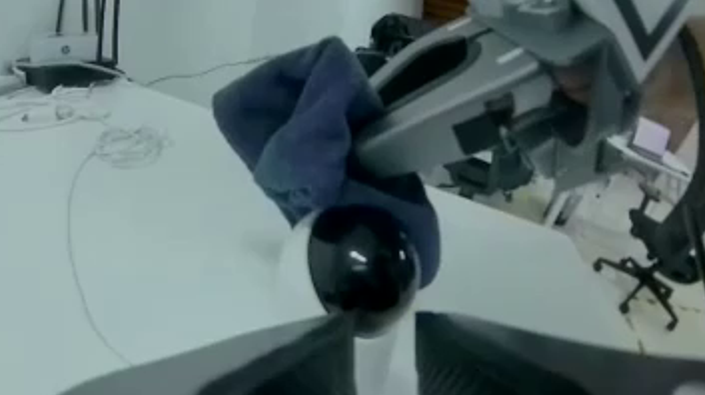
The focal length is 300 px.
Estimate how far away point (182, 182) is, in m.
0.304
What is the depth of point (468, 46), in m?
0.143
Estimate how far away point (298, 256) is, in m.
0.121
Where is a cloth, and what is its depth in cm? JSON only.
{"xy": [294, 138], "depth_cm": 10.7}
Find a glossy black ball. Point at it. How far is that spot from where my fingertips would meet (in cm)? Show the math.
Where the fingertips would meet: pixel (393, 305), depth ~ 11.0 cm
Glossy black ball: pixel (362, 258), depth ~ 11.5 cm
Forward = object depth - fingertip depth = 11.5 - 11.0 = 0.5 cm
Right of the fingertips ~ -1.2 cm
Down from the fingertips ~ -1.8 cm
Total distance = sqrt(forward**2 + right**2 + down**2) = sqrt(0.5**2 + (-1.2)**2 + (-1.8)**2) = 2.2 cm
